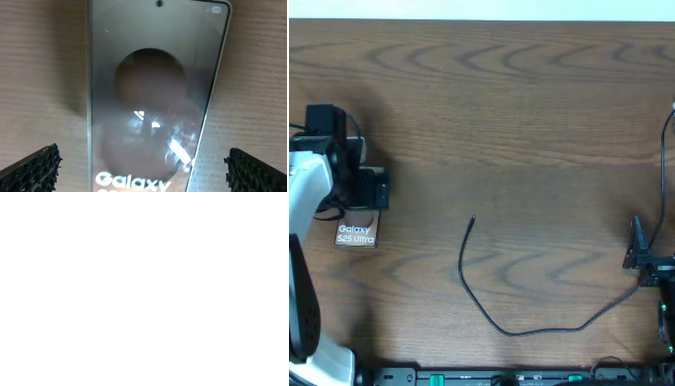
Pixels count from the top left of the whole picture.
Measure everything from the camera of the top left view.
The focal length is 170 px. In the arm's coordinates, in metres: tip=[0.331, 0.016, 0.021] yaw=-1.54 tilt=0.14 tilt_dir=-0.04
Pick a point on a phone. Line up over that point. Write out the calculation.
Phone: at (151, 91)
Going straight down, the gripper lands at: (145, 135)
Error right in the picture ≈ 0.004 m
Error up in the picture ≈ 0.032 m
Picture right, in the arm's axes = (cos(yaw), sin(yaw)) = (cos(-1.54), sin(-1.54)) = (0.031, -1.000)
Picture up, in the arm's axes = (-sin(yaw), cos(yaw)) = (1.000, 0.031)
Move = error right × picture right + error up × picture up = 0.004 × (0.031, -1.000) + 0.032 × (1.000, 0.031) = (0.032, -0.003) m
Goal = tip + move = (0.331, 0.016) + (0.032, -0.003) = (0.363, 0.013) m
Length of the move = √(0.032² + (-0.003)²) = 0.032 m
Already lined up (within 0.02 m)? 0.032 ≥ 0.02, so no
